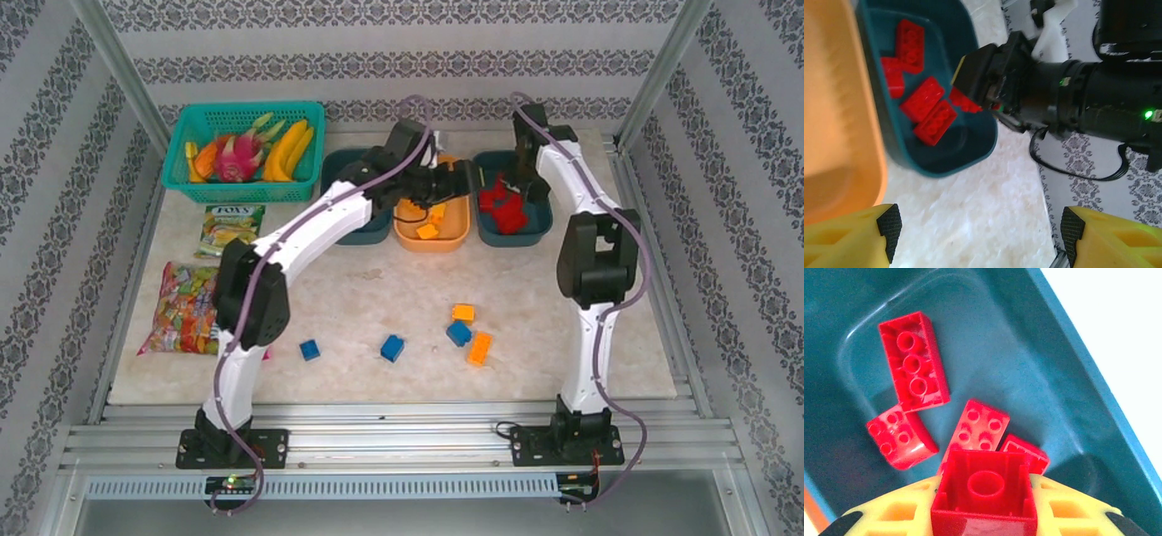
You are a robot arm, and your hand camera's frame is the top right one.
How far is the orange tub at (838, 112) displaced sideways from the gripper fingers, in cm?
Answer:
Probably 15.8 cm left.
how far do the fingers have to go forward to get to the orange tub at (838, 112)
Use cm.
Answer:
Approx. 15.8 cm.
